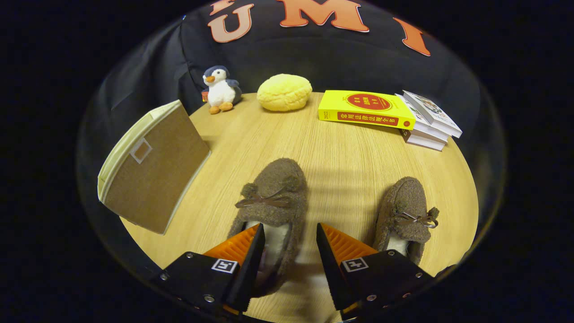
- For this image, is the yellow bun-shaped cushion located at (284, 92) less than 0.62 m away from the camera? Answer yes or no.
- yes
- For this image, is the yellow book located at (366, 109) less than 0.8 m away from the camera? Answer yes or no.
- yes
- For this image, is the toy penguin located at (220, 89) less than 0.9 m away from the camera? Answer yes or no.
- yes
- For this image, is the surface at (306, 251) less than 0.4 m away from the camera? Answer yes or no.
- yes
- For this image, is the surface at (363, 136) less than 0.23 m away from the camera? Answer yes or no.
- no
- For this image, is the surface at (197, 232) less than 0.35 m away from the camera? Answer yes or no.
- yes
